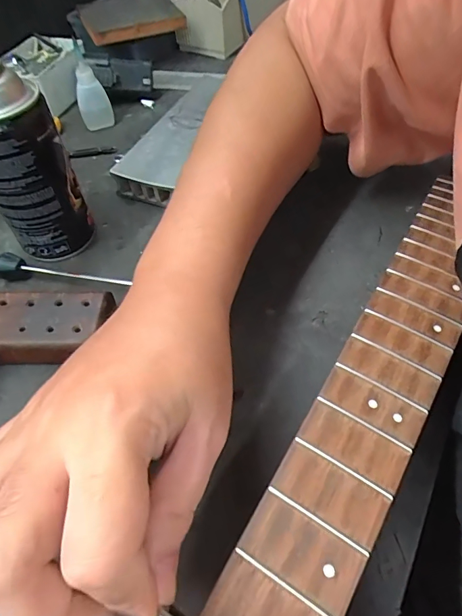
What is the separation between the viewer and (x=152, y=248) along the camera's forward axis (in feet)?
0.796

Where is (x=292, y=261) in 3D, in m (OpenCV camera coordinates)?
(0.051, -0.038, 0.336)

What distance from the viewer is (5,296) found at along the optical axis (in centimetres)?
29.7

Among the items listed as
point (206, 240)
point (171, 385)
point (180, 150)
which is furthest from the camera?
point (180, 150)

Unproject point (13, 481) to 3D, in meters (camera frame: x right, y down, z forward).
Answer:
(-0.074, 0.059, 0.140)

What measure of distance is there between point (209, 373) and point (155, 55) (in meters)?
0.555

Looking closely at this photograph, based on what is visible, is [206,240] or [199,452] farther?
[206,240]

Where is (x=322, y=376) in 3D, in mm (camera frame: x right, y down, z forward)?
(62, 46, 277)

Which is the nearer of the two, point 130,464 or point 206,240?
point 130,464

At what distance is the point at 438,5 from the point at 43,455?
0.935 ft

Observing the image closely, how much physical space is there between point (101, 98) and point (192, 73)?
14.7cm

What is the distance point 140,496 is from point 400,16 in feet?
0.911

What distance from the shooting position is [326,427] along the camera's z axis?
0.218m

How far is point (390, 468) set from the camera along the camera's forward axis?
0.205 m

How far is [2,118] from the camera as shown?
25.8 cm

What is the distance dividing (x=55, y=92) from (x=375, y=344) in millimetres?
471

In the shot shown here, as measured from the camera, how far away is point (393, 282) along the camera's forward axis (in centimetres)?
27.9

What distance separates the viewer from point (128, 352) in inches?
6.72

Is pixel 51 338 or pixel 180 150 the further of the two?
pixel 180 150

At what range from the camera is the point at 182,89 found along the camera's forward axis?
0.516m

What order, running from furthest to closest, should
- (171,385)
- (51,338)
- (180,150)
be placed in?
(180,150) → (51,338) → (171,385)

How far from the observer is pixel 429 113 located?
10.61 inches

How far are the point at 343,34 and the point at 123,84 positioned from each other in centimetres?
31.9
